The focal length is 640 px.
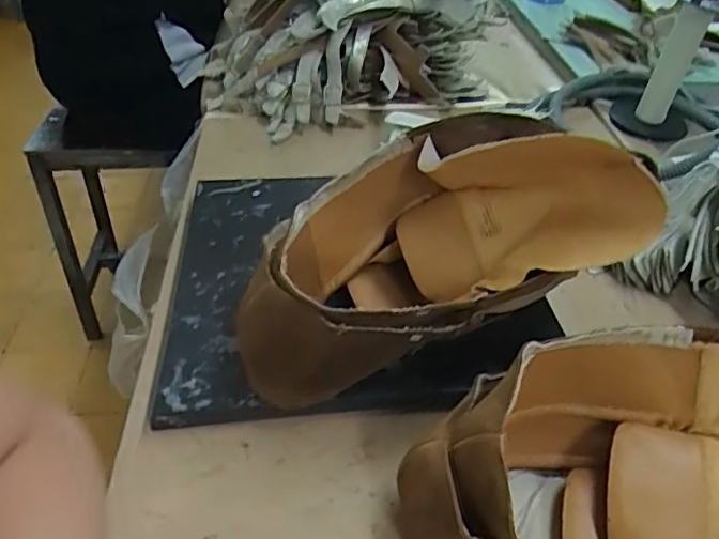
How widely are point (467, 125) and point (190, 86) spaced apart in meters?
0.820

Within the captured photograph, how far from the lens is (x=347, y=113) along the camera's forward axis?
32.23 inches

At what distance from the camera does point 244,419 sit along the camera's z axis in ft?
1.475

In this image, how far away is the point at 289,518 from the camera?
397 millimetres

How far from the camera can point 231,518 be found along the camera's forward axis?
15.62 inches

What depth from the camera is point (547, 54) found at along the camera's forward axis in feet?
3.462

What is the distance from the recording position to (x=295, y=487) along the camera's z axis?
413 millimetres

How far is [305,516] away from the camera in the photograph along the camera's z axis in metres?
0.398

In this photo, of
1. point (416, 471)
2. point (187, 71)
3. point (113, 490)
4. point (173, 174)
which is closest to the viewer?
point (416, 471)

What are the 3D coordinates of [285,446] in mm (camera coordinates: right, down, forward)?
(-51, 121, 437)

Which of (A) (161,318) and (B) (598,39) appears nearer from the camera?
(A) (161,318)

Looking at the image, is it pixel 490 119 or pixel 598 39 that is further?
pixel 598 39

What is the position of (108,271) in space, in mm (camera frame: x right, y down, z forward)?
(-617, 4, 1569)

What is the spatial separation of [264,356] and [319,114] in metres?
0.472

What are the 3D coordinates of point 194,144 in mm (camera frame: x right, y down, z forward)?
(-205, -155, 791)

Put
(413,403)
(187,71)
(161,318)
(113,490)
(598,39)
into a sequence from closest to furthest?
(113,490) < (413,403) < (161,318) < (598,39) < (187,71)

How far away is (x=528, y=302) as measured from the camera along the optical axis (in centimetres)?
43.7

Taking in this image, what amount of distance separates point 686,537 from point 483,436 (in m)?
0.127

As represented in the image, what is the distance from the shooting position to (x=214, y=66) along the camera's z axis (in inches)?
35.83

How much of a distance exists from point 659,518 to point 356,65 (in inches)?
26.45

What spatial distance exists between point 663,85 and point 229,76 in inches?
21.84

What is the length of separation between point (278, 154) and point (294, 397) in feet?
1.316

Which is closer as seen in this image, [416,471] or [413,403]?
[416,471]
